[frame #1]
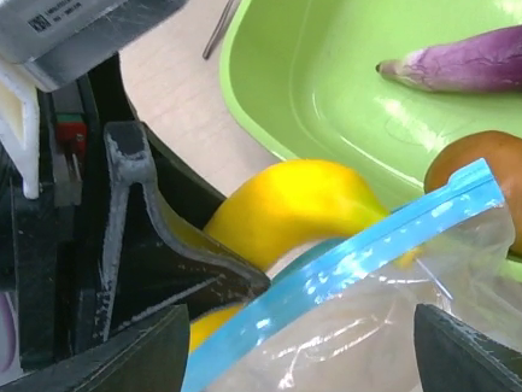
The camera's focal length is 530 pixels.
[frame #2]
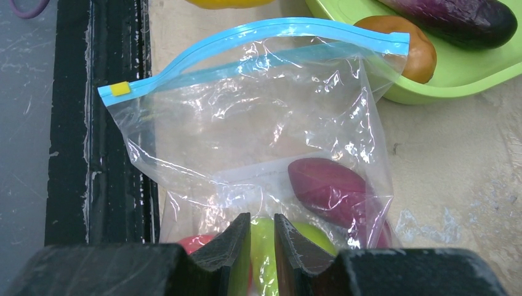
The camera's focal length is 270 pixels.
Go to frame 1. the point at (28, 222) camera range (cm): 14
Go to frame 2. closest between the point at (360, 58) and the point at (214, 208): point at (360, 58)
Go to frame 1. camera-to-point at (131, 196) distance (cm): 15
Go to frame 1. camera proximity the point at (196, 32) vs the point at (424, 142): point at (424, 142)
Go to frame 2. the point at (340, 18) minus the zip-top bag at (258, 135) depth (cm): -7
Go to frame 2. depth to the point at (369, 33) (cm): 18
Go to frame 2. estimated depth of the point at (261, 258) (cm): 22
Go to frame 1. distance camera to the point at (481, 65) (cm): 30
